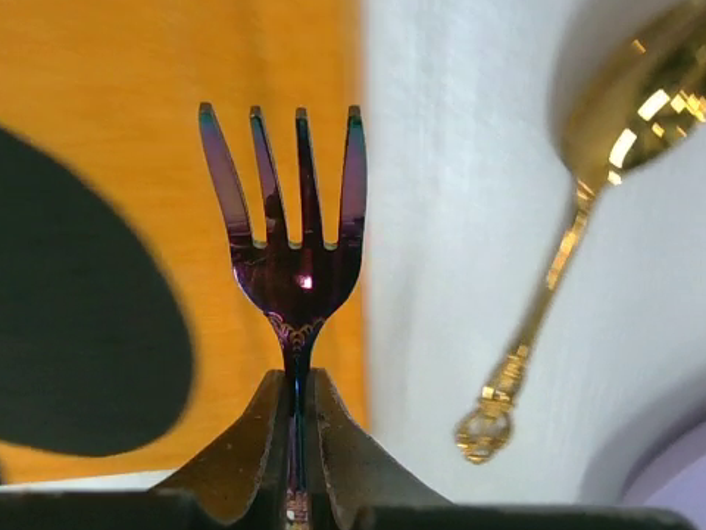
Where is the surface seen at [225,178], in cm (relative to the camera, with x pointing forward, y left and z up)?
(13.9, 3.1, 2.1)

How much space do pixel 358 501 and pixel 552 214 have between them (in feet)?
0.527

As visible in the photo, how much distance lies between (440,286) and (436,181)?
0.043 meters

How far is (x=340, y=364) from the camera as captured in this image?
23.2cm

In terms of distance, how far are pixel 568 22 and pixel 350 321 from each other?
121 millimetres

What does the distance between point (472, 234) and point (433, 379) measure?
6.9cm

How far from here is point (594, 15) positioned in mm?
173

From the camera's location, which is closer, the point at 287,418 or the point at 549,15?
the point at 287,418

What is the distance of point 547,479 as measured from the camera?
0.288 metres

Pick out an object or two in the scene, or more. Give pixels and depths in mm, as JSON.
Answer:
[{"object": "iridescent purple fork", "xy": [296, 281], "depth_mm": 129}]

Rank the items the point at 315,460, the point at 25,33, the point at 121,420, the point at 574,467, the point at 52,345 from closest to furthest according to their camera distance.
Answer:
1. the point at 315,460
2. the point at 25,33
3. the point at 52,345
4. the point at 121,420
5. the point at 574,467

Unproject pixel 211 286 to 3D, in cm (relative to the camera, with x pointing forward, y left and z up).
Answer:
(20.8, 5.2, -0.8)

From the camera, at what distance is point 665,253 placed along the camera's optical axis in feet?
0.722

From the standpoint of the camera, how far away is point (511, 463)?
27.9cm

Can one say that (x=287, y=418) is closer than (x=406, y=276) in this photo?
Yes

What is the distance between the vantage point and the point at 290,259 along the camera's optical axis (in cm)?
12.9

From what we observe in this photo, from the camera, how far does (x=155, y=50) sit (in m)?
0.164

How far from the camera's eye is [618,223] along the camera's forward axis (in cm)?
21.1
